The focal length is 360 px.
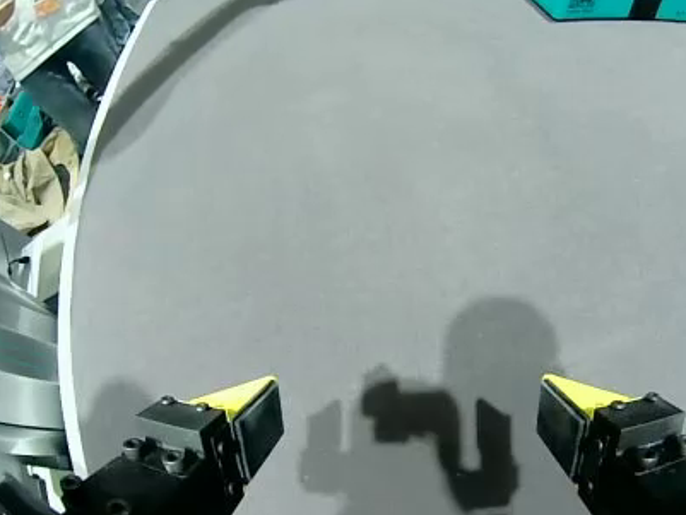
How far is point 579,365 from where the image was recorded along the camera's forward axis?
0.19 meters

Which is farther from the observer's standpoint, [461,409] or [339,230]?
[339,230]

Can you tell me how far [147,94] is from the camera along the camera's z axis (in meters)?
0.42

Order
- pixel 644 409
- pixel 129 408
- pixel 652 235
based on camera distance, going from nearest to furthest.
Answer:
pixel 644 409 < pixel 652 235 < pixel 129 408

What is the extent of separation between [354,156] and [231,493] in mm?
257

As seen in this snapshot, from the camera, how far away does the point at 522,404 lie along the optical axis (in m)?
0.19

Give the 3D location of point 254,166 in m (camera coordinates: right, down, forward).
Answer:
(-0.081, -0.079, 0.311)

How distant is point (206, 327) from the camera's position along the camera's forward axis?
26.6 centimetres

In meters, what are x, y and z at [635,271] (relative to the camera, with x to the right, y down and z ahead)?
(0.205, 0.011, 0.196)

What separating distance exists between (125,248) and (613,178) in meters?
0.45

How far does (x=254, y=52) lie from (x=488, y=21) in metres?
0.28

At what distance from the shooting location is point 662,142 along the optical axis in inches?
8.66

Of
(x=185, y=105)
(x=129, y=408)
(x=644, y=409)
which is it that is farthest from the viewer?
(x=185, y=105)

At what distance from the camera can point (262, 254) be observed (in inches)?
10.84

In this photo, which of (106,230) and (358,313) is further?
(106,230)

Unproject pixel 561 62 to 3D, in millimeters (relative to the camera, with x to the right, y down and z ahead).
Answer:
(210, -199, 277)

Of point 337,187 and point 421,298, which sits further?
point 337,187

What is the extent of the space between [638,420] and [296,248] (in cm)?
24.1

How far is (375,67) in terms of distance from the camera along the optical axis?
32.3 cm

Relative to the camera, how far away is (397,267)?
244mm

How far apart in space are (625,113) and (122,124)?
0.60 m

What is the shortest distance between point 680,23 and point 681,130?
0.27m

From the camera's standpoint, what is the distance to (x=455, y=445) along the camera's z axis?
193 mm
